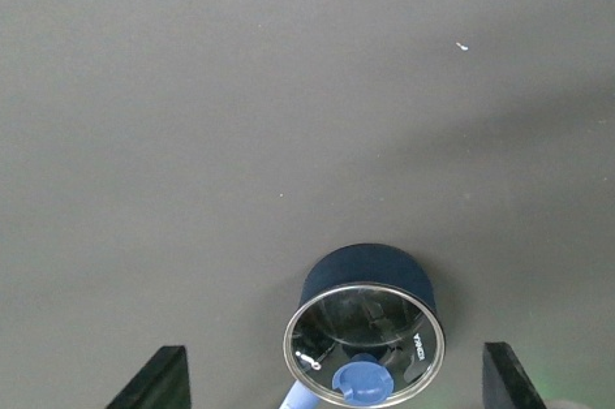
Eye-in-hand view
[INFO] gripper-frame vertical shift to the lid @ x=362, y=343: down by 0.140 meters
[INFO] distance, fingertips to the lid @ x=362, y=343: 0.391 meters
